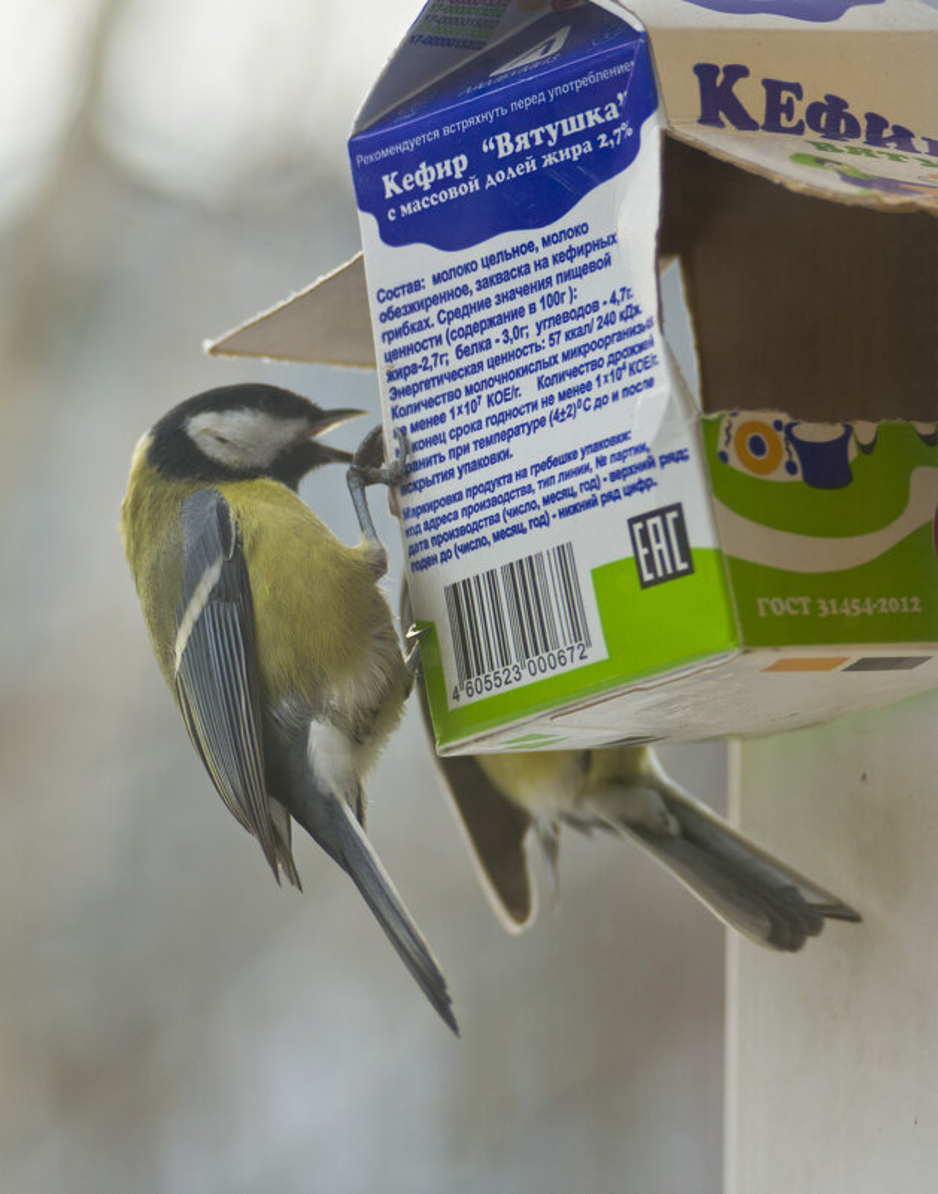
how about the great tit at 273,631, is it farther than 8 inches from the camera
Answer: Yep
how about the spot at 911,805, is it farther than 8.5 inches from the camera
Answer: Yep
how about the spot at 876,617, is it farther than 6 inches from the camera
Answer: Yep
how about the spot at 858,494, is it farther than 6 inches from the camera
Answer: Yep
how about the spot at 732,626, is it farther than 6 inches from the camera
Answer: Yep
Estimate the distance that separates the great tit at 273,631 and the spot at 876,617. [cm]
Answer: Best guess: 11.5 centimetres.
